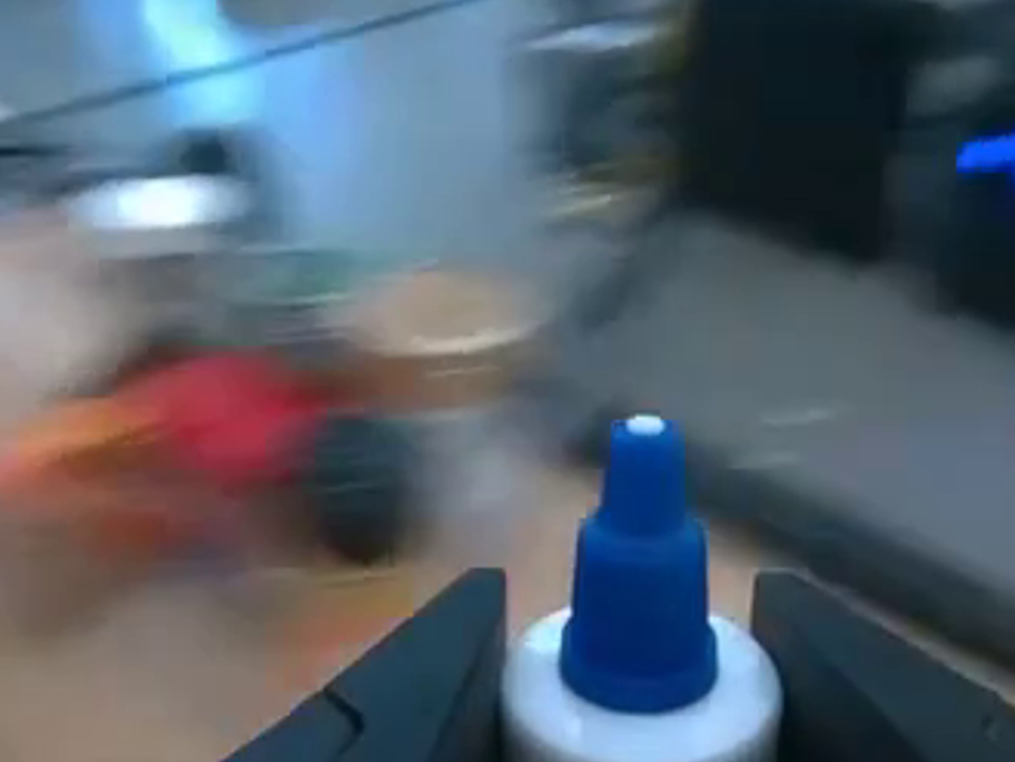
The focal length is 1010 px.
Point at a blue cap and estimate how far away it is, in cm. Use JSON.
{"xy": [643, 572], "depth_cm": 8.5}
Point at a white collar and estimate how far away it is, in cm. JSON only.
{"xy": [637, 757], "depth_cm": 8.5}
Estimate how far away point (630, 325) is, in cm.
211.9
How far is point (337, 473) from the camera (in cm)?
26.9
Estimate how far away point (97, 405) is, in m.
0.389
